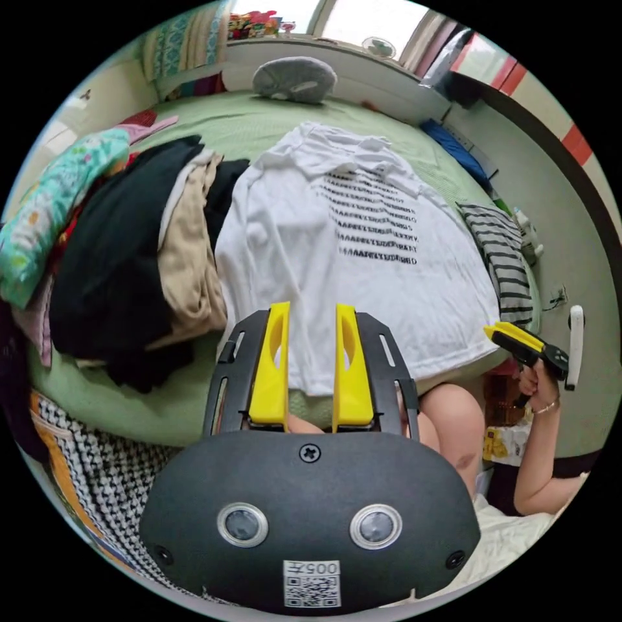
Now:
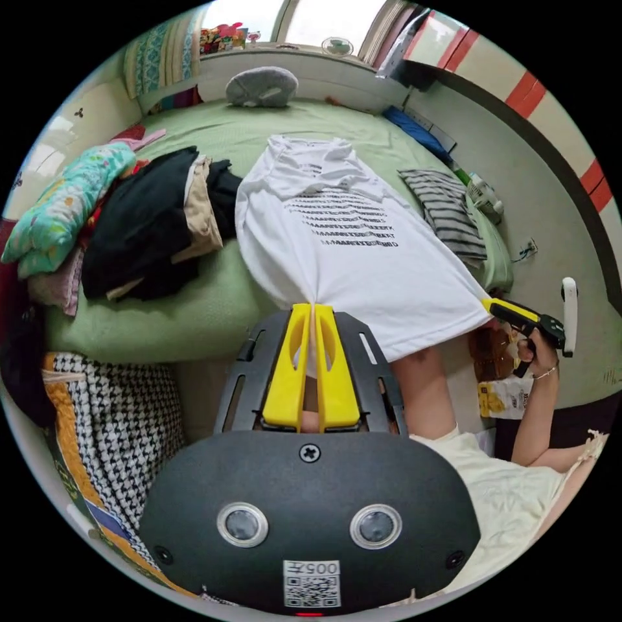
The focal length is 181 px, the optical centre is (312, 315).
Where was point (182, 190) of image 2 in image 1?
[158, 216]
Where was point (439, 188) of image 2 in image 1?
[503, 236]
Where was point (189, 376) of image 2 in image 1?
hidden
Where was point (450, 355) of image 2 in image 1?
hidden
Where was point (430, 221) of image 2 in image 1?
[494, 282]
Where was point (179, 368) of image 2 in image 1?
hidden
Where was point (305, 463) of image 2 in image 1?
on the gripper
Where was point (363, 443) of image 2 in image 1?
on the gripper
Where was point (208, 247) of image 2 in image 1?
[203, 328]
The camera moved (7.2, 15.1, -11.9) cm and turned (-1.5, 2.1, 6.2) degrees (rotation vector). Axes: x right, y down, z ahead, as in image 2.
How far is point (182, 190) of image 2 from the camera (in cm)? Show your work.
In image 1: (158, 216)
Lens distortion: too large to triangulate
Depth by eye ≈ 23.8 cm
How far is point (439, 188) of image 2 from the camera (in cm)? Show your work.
In image 1: (503, 236)
Lens distortion: too large to triangulate
Depth by eye ≈ 45.4 cm
